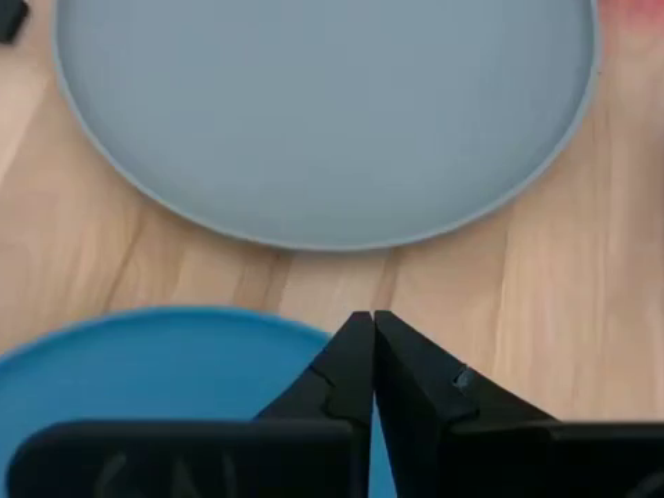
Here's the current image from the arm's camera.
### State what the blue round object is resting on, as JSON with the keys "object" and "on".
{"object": "blue round object", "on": "wooden surface"}

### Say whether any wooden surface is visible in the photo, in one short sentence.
Yes, a wooden surface is visible.

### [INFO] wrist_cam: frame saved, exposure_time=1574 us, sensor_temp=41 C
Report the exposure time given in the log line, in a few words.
1574 us

### How far away from the viewer does the grey plate at (325, 111) sit in inches? Format: JSON
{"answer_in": 8.4}

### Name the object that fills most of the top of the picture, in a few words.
A grey plate

